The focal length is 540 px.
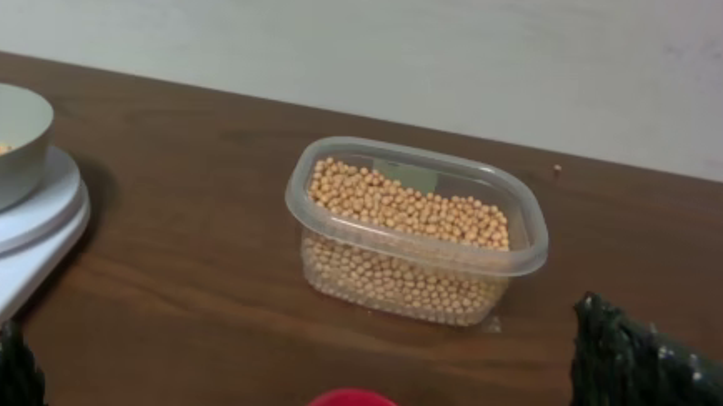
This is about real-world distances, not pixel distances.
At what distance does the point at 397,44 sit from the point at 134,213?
333mm

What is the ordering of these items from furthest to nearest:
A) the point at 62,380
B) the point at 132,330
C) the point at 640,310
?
the point at 640,310, the point at 132,330, the point at 62,380

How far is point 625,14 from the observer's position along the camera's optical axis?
55.9cm

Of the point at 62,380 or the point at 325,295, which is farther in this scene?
the point at 325,295

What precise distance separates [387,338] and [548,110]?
376 millimetres

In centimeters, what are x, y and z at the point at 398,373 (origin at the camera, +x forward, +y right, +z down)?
(32.1, 2.0, 9.8)

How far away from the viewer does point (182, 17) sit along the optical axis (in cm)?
57.1

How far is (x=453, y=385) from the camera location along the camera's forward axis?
322mm

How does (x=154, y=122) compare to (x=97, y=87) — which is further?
(x=97, y=87)

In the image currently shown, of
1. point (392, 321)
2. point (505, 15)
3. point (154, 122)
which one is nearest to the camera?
point (392, 321)

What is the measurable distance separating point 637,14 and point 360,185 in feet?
1.212

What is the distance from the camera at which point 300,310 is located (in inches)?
13.62

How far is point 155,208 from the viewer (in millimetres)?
402

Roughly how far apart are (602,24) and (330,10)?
272 mm

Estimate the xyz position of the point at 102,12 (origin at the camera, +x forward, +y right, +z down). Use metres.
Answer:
(0.571, -0.294, -0.217)

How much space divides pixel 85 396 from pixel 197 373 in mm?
57

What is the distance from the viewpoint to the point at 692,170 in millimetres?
643

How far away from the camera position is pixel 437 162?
0.402 m

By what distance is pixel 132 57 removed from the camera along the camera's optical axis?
1.954 feet

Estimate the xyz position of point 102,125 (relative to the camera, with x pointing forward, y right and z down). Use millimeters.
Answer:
(494, -251, -75)

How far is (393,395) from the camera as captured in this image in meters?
0.307

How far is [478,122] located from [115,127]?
0.388 m

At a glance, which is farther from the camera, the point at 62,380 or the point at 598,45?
the point at 598,45
